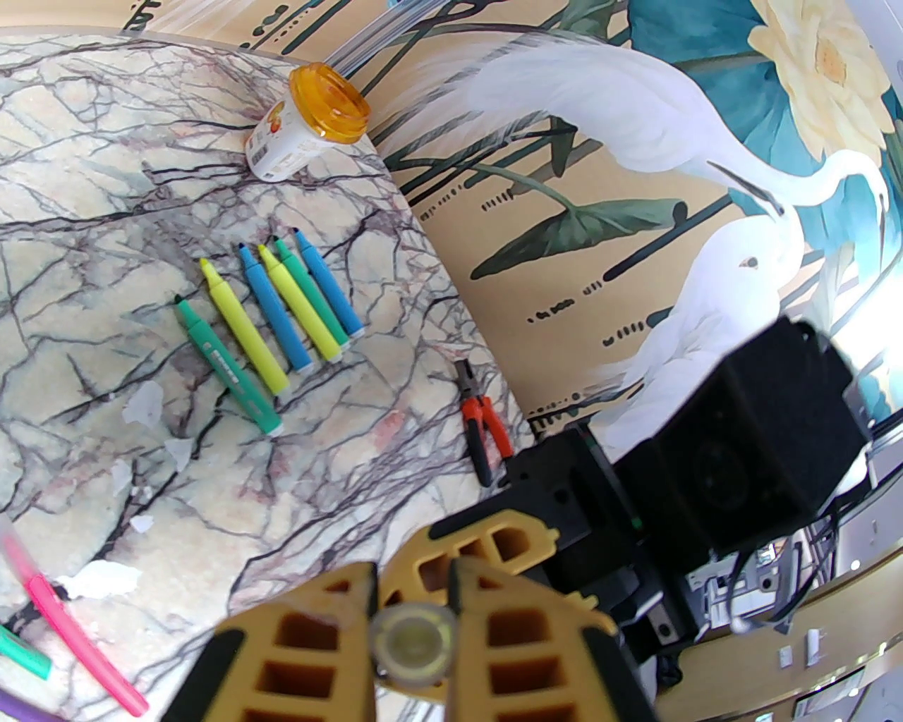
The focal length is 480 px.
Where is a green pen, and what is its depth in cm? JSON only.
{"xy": [293, 264], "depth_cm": 40.5}
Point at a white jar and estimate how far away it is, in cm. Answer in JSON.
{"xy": [321, 111], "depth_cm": 36.7}
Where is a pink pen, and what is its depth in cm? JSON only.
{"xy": [67, 630], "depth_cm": 14.7}
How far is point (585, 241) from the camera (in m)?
0.662
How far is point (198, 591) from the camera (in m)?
0.232
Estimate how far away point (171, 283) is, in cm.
30.7
